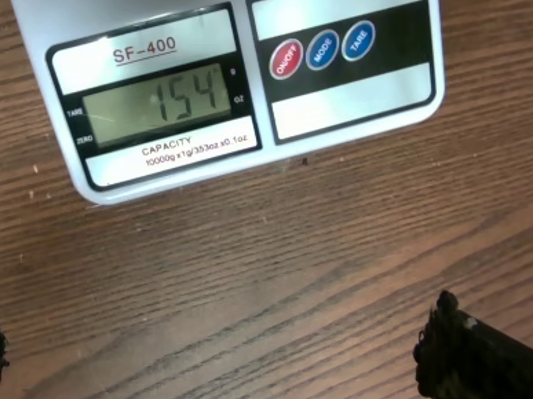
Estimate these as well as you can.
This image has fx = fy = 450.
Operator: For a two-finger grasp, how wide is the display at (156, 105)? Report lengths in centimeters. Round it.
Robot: 2
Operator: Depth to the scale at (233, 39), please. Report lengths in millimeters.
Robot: 162
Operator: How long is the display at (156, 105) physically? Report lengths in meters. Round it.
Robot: 0.05
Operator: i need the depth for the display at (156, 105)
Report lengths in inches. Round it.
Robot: 7
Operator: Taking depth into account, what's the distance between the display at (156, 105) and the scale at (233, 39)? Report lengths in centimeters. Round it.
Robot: 4
